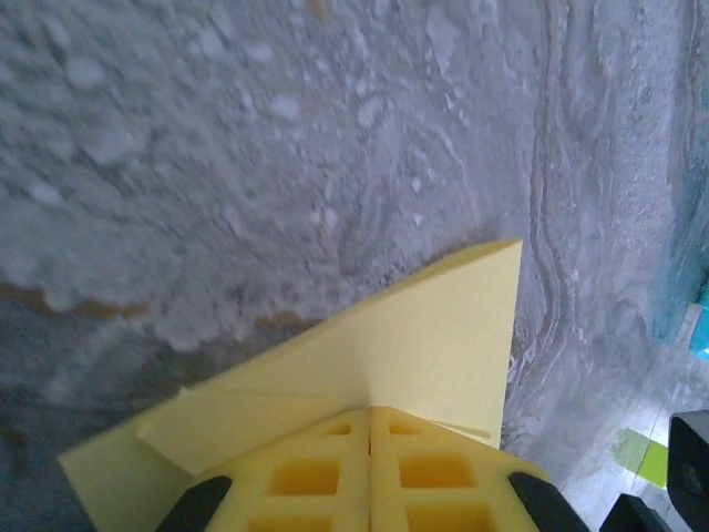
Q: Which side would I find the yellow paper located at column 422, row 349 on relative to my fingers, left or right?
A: Right
